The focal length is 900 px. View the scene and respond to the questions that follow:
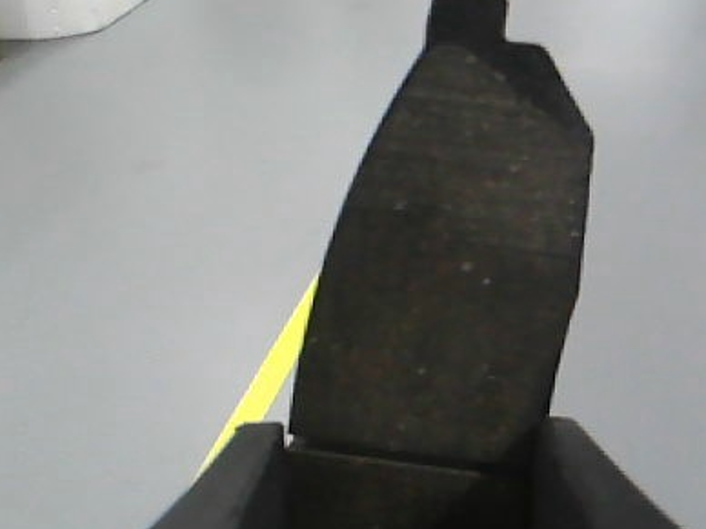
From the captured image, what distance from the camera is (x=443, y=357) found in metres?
0.123

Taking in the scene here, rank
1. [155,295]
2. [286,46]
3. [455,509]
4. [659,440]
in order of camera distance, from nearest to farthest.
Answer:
[455,509] < [659,440] < [155,295] < [286,46]

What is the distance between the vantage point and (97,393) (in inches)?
64.40

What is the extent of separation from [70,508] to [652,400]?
0.963 metres

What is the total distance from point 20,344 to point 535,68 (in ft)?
5.807

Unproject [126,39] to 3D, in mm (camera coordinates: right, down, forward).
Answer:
(-725, -727, 2947)

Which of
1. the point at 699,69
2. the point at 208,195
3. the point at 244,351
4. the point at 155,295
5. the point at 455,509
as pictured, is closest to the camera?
the point at 455,509

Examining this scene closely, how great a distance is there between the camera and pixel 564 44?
2.669 m

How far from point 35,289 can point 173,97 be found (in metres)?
0.869

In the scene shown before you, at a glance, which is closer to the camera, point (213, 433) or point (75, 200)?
point (213, 433)

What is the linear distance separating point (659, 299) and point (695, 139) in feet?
2.146

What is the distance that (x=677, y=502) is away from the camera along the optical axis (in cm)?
133.3

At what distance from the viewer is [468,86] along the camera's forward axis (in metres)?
0.126

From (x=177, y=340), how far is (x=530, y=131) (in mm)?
1657

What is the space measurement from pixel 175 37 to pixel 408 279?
2957mm

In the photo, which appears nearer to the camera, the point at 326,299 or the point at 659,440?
the point at 326,299

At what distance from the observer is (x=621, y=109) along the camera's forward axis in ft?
7.633

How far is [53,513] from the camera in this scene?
1.432 meters

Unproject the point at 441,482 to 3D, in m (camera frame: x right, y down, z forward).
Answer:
(0.012, 0.030, 0.123)

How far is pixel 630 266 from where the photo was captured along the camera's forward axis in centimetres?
180.2

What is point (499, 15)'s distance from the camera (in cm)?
13.4

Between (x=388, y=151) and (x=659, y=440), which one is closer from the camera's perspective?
(x=388, y=151)

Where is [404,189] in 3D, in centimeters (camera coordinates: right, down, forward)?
(0.7, -1.0, 12.3)
